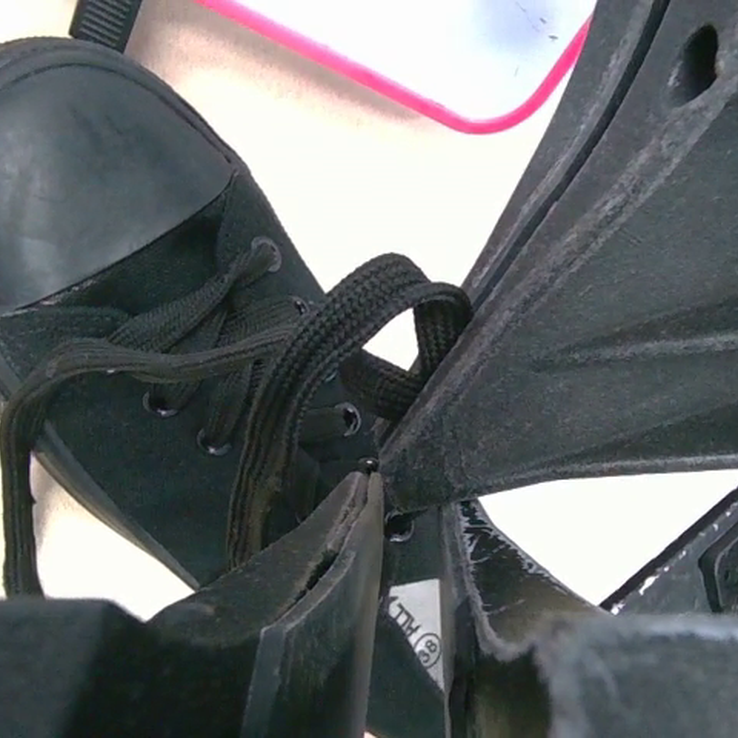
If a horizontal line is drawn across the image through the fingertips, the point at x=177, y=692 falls below it.
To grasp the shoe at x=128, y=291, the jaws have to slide left.
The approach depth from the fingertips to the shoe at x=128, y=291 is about 1.6 in.
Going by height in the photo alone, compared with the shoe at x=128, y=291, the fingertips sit lower.
